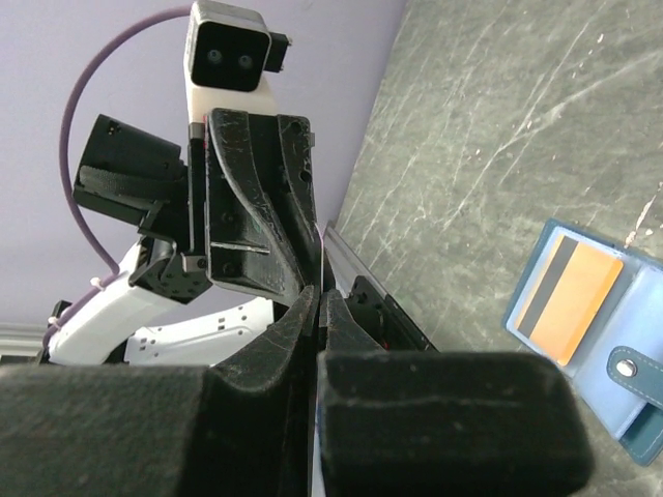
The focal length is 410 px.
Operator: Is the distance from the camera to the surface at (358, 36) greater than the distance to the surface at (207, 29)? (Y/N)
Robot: Y
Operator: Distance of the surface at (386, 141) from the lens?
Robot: 640 mm
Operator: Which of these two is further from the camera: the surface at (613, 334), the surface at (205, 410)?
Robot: the surface at (613, 334)
